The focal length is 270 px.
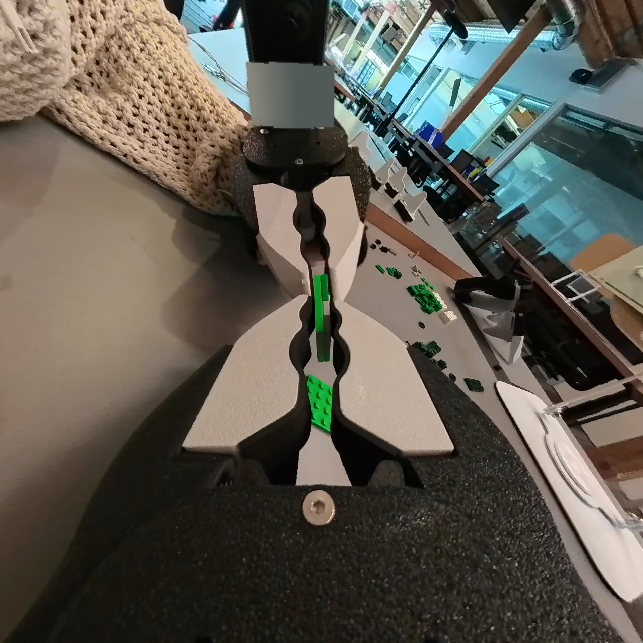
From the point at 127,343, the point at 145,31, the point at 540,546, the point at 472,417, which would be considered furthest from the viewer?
the point at 145,31

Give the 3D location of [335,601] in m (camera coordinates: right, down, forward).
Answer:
(0.002, 0.041, 0.039)

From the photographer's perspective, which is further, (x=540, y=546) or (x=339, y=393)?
(x=339, y=393)

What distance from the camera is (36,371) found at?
11.1cm

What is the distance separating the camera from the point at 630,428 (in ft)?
8.382

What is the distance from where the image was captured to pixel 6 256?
0.424 ft

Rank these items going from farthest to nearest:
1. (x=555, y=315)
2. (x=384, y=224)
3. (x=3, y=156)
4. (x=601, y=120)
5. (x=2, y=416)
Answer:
(x=601, y=120)
(x=555, y=315)
(x=384, y=224)
(x=3, y=156)
(x=2, y=416)

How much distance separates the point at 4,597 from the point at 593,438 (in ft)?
13.377

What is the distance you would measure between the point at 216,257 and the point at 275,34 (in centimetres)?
13.6

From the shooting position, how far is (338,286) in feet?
0.483

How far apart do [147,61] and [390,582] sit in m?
0.325

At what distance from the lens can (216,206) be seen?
0.760 ft

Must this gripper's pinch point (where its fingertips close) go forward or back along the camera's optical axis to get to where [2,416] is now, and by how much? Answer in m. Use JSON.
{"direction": "back", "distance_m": 0.045}

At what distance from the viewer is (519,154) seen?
15.522ft

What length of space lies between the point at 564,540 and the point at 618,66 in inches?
251.91

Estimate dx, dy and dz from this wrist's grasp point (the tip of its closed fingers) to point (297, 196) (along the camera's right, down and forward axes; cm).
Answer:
(-1.6, -7.0, 2.8)

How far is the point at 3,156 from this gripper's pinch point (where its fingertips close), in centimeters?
20.8

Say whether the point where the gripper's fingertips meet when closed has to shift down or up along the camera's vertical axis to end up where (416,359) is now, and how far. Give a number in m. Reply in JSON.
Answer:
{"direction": "down", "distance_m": 0.022}

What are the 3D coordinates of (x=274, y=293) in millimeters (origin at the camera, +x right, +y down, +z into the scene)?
(-39, -23, 228)

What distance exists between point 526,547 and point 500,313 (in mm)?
563

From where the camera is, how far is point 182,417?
0.070 meters

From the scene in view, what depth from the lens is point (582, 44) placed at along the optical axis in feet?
12.218

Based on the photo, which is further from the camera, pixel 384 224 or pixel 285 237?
pixel 384 224

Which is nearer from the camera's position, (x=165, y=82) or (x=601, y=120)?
(x=165, y=82)

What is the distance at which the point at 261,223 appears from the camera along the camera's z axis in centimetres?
16.1

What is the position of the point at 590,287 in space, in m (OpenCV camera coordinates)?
(1.559, -0.195, 1.565)

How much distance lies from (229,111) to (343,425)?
0.269m
